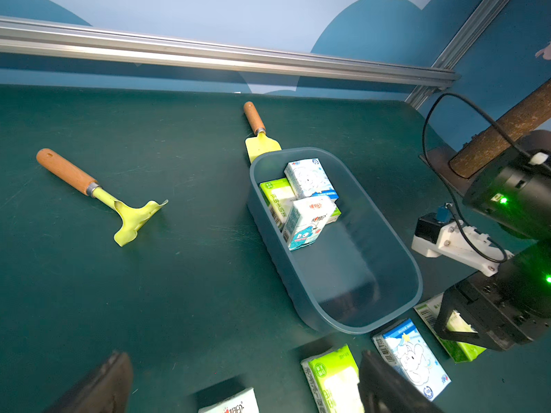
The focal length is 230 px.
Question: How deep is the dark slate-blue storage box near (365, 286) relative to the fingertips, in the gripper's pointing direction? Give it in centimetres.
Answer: 18 centimetres

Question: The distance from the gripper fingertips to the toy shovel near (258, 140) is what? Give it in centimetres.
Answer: 36 centimetres

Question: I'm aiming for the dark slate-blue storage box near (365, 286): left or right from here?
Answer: Right

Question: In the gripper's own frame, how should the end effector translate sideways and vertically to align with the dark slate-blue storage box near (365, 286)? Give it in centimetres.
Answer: Right 17 centimetres; down 13 centimetres

